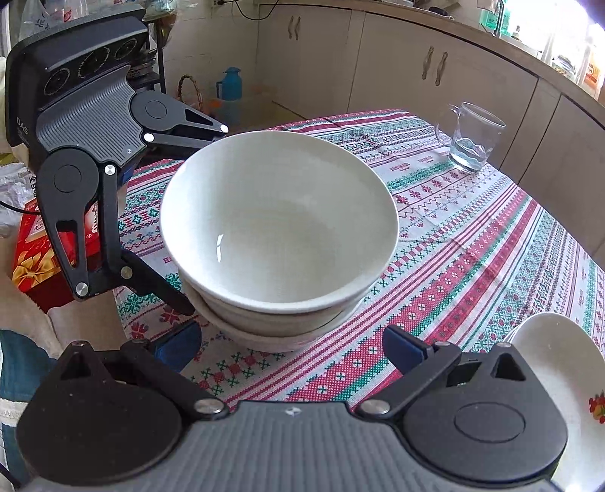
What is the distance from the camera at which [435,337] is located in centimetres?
18.6

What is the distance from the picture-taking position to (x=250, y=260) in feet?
0.47

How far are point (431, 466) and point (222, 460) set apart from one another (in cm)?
3.6

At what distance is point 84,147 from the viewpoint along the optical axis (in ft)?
0.40

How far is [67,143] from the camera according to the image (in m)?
0.11

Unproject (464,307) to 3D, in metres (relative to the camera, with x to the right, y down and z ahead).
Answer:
(0.145, 0.040, 0.205)

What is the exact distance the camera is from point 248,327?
0.12 m

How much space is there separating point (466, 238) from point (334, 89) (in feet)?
4.05

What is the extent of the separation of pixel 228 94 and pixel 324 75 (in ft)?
1.89

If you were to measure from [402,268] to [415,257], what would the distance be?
0.071 feet

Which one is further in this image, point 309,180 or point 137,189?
point 137,189

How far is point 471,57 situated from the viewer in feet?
2.01

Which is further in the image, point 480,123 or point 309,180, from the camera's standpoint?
point 480,123

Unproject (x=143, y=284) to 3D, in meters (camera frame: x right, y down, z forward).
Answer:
(-0.084, 0.014, 0.144)

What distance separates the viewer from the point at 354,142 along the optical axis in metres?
0.38

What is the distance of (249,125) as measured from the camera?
1580mm

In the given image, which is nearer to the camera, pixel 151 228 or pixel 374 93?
pixel 151 228

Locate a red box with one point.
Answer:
(34, 250)
